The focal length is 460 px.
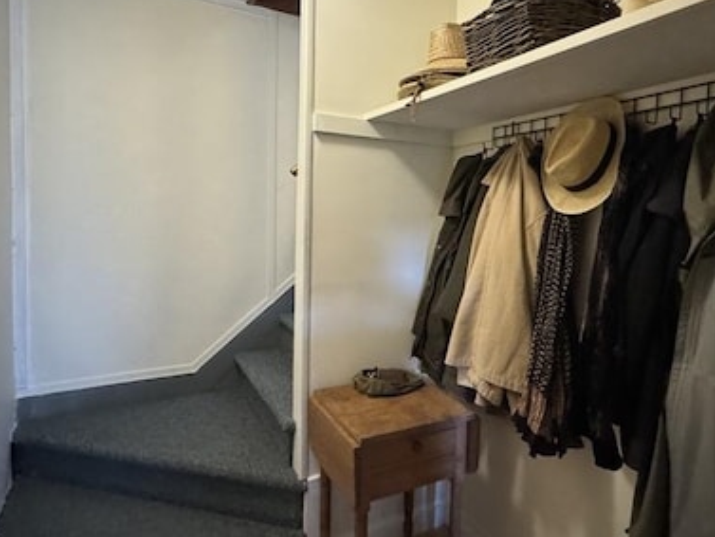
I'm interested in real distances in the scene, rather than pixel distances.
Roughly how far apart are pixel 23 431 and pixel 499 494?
75.4 inches

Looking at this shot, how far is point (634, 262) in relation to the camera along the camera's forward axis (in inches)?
37.4

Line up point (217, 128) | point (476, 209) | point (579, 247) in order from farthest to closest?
point (217, 128), point (476, 209), point (579, 247)

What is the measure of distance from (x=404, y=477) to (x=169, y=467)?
95cm

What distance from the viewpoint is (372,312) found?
1794 mm

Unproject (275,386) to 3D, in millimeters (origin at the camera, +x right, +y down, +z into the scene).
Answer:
(-314, 501, 2180)

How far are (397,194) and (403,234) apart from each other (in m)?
0.16

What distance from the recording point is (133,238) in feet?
7.93

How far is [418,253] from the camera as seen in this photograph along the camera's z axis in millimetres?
1831

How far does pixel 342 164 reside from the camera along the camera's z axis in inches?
66.6

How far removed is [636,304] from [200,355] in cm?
215

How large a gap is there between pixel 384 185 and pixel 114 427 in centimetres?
151

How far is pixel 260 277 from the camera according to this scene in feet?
8.66

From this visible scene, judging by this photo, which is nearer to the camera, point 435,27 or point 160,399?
point 435,27

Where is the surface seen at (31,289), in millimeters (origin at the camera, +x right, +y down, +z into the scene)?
(-1333, 68, 2303)

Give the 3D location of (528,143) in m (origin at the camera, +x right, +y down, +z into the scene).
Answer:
(0.56, -0.40, 1.37)

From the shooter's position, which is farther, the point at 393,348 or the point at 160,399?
the point at 160,399

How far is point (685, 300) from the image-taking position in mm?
836

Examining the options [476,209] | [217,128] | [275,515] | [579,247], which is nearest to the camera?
[579,247]

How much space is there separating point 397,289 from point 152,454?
1.09 meters

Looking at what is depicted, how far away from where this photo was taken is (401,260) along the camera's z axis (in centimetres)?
181

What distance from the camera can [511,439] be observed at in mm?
1644
